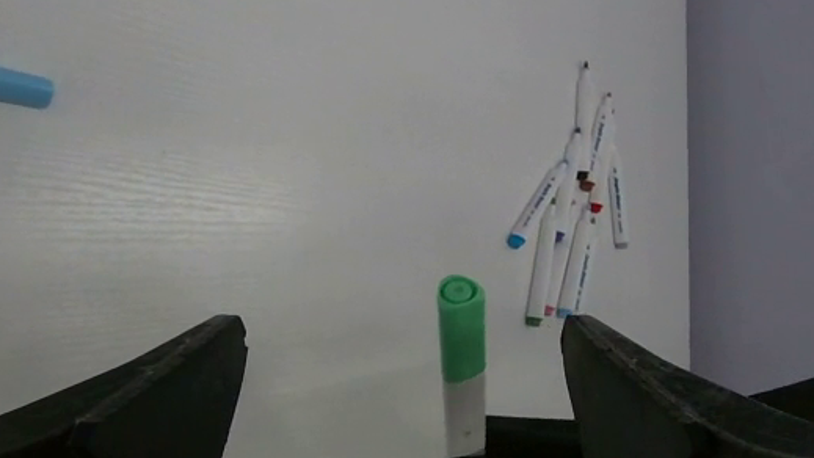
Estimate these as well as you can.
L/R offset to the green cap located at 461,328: Right by 0.6 in.
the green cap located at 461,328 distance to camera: 6.2 in.
